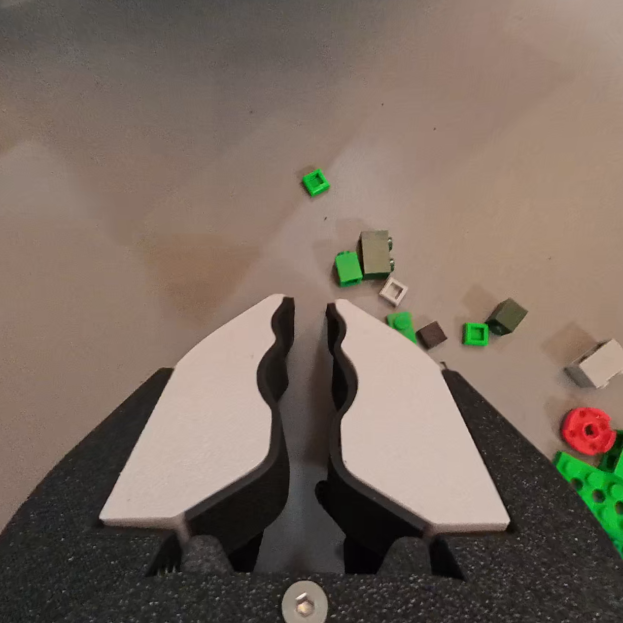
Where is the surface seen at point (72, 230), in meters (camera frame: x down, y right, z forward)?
(-0.030, -0.091, 0.153)

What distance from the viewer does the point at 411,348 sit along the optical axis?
0.331 ft

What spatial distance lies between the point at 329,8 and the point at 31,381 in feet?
0.618

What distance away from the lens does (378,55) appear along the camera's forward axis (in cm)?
16.8

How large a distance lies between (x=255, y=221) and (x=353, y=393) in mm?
90

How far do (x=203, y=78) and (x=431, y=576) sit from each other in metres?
0.183

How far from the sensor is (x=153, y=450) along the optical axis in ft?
0.238

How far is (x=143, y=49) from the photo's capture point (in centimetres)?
16.9

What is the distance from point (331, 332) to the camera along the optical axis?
120 mm

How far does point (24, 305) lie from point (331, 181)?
0.408 feet

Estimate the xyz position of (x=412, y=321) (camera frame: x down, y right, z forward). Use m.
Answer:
(0.004, 0.038, 0.146)

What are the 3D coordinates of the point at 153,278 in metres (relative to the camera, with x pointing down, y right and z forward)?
(-0.012, -0.059, 0.150)

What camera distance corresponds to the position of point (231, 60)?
6.61 inches

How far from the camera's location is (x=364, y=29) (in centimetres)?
17.1

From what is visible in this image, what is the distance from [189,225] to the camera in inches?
6.06

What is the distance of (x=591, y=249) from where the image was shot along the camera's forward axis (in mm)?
152

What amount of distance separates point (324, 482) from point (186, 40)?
7.18 inches
